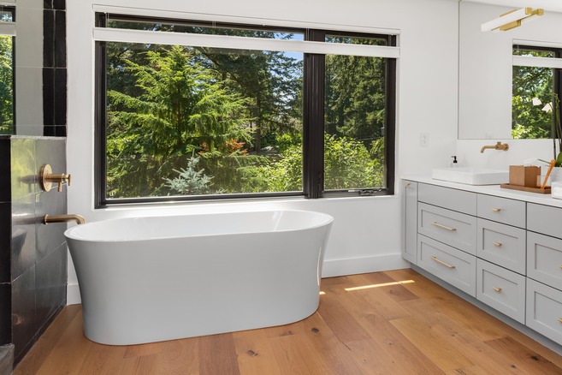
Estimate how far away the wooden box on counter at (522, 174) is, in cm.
271.1
